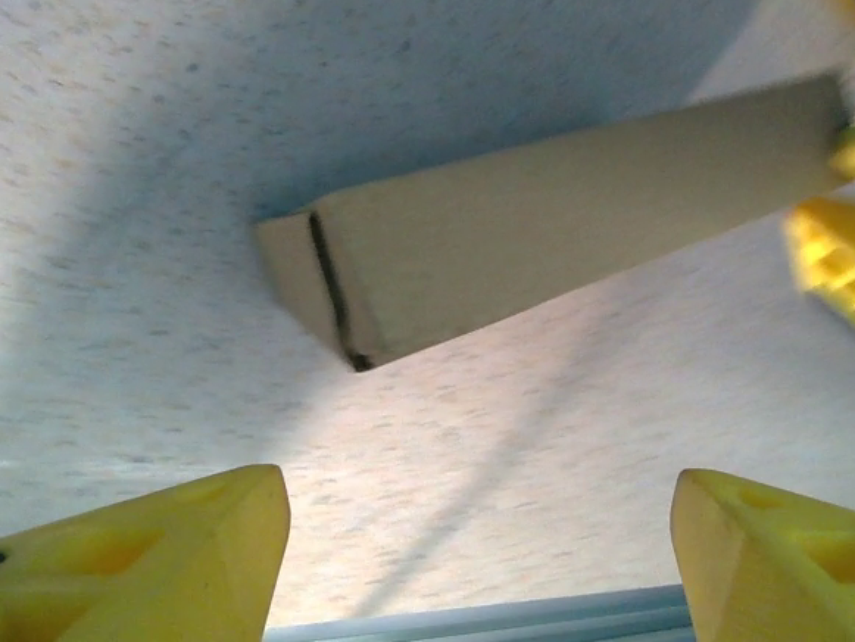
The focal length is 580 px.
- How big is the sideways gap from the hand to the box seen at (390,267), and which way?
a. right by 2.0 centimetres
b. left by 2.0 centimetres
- b
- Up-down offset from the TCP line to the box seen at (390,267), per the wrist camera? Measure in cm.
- up by 1.8 centimetres
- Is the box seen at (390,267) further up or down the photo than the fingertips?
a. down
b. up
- b
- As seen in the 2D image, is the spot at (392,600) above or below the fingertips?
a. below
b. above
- a
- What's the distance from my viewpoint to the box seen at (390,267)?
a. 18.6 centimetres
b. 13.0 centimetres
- b
